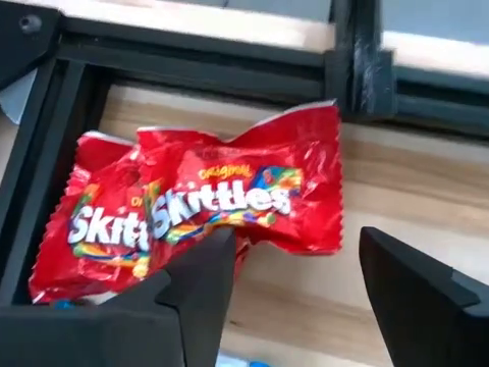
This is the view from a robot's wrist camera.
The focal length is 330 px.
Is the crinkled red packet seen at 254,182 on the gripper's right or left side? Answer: Left
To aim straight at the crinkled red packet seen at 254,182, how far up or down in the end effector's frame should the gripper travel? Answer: Up 0.018 m
